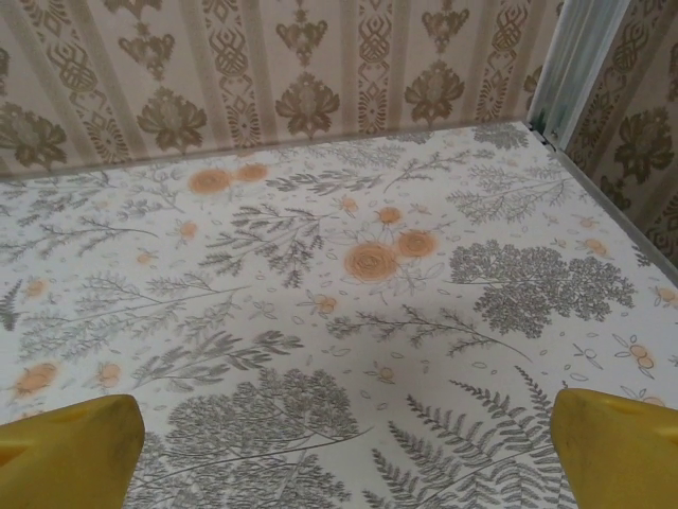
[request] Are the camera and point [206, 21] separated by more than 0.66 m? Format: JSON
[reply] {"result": false}
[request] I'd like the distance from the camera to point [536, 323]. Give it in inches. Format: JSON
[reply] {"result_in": 11.0}
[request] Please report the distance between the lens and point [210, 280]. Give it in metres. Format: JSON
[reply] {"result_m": 0.311}
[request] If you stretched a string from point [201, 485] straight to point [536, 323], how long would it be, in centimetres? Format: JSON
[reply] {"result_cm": 22.9}
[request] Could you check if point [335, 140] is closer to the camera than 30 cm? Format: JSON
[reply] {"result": false}
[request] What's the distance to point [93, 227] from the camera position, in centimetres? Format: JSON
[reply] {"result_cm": 35.3}
